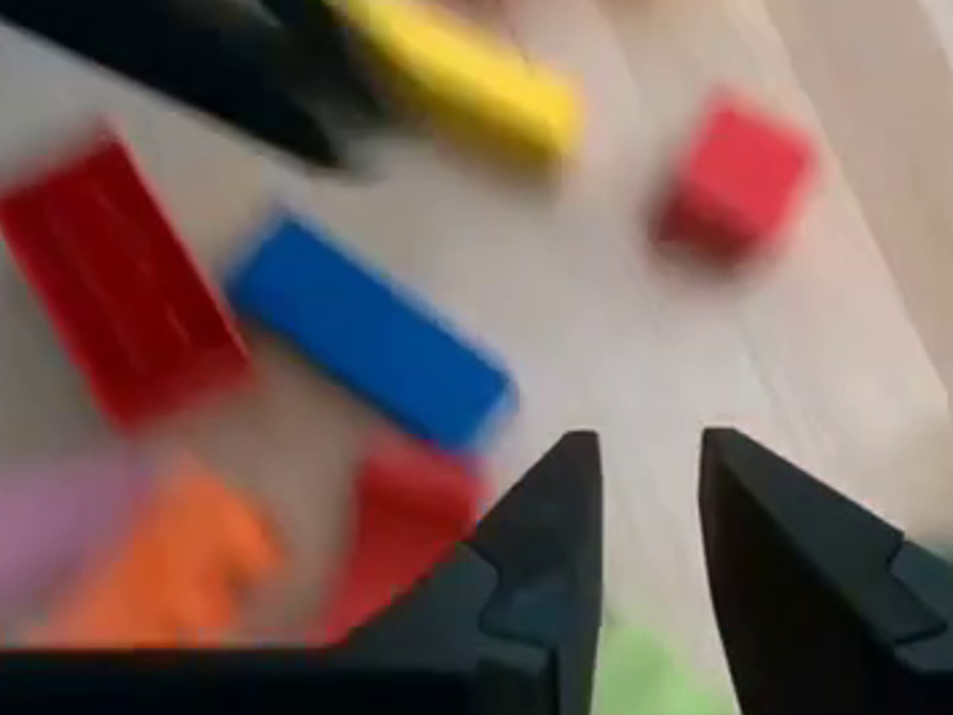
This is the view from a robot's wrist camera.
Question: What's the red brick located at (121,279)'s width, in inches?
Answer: 1.2

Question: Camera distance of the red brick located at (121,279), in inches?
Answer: 7.6

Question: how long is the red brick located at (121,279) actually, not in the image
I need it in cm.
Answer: 6.5

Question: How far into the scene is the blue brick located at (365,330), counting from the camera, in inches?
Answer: 8.0

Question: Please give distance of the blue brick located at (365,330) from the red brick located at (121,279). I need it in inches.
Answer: 2.1

